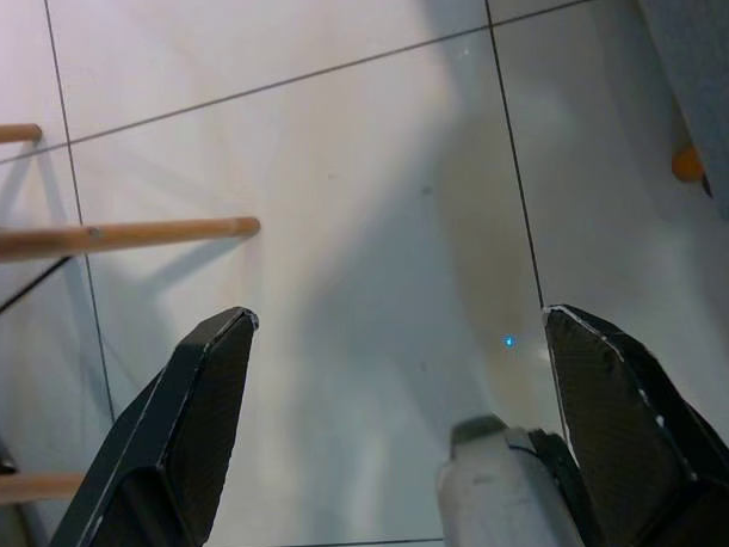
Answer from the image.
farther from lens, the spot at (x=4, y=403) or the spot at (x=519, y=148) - The spot at (x=4, y=403)
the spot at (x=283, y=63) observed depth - 62.0 cm
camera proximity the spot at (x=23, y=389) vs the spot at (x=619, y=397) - The spot at (x=619, y=397)
